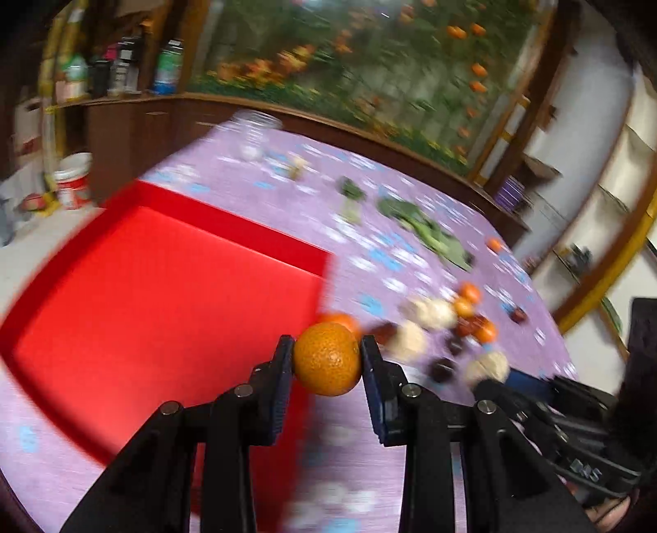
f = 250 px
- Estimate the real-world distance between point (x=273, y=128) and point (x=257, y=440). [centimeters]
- 45.6 centimeters.
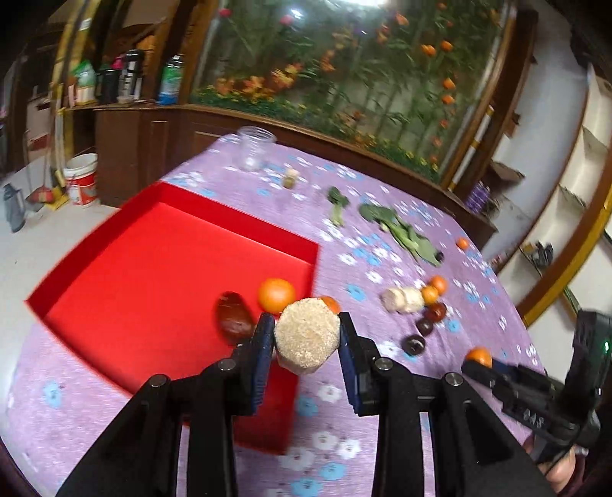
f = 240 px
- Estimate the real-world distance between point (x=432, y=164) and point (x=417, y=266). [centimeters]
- 132.4 centimeters.
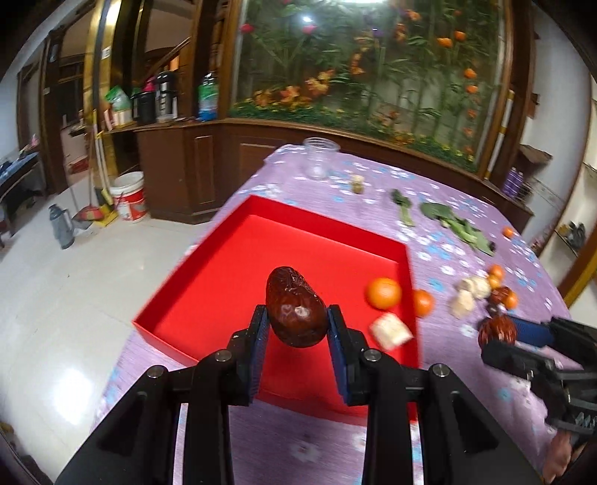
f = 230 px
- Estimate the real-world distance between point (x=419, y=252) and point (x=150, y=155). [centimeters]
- 161.1 centimeters.
